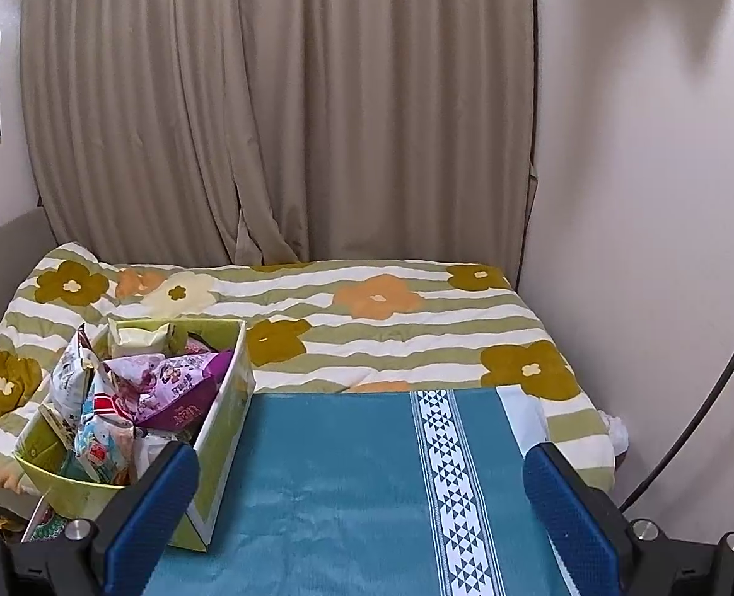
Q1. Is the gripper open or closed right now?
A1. The gripper is open.

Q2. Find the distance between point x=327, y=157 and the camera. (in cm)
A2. Close to 146.9 centimetres.

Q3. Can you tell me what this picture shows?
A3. A gripper is held over a teal surface with a patterned white strip and a green container of snack packets, in front of a bed with striped, flowery bedding and a drawn curtain.

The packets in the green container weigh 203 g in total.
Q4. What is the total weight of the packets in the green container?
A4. 203 g

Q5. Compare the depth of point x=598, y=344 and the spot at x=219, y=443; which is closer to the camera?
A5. Looks like the spot at x=219, y=443.

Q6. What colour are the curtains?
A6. Greyish brown

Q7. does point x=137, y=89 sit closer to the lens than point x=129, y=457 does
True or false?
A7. false

